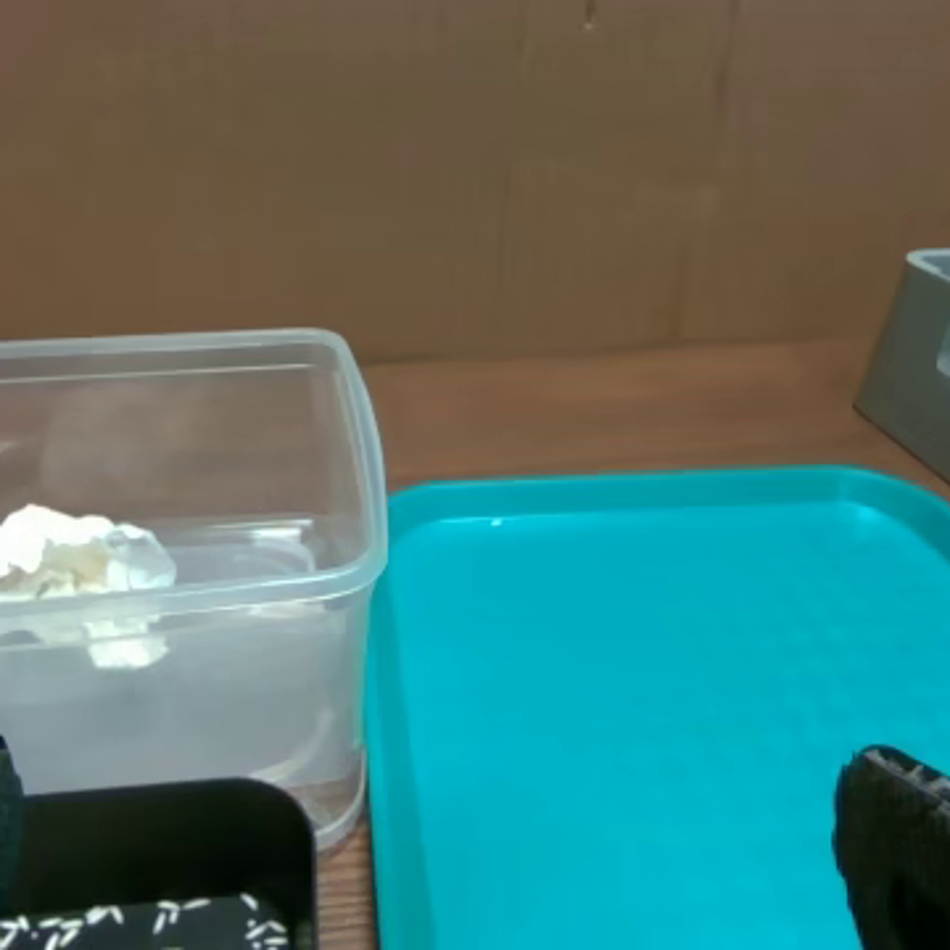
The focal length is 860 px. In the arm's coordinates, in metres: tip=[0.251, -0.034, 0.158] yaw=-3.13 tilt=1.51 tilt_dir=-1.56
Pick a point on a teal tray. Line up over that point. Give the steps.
Teal tray: at (661, 634)
Spot straight below the gripper: below the image
Gap right in the image ~ 0.103 m
Gap up in the image ~ 0.219 m
Image right, in the arm's axes = (cos(yaw), sin(yaw)) = (cos(-3.13), sin(-3.13)) = (-1.000, -0.012)
Image up, in the arm's axes = (-sin(yaw), cos(yaw)) = (0.012, -1.000)
Move = gap right * image right + gap up * image up = 0.103 * (-1.000, -0.012) + 0.219 * (0.012, -1.000) = (-0.100, -0.220) m
Goal = tip + move = (0.251, -0.034) + (-0.100, -0.220) = (0.151, -0.254) m
Distance to move = sqrt((-0.100)**2 + (-0.220)**2) = 0.242 m
Lined up before the move (within 0.02 m)? 0.242 >= 0.02, so no
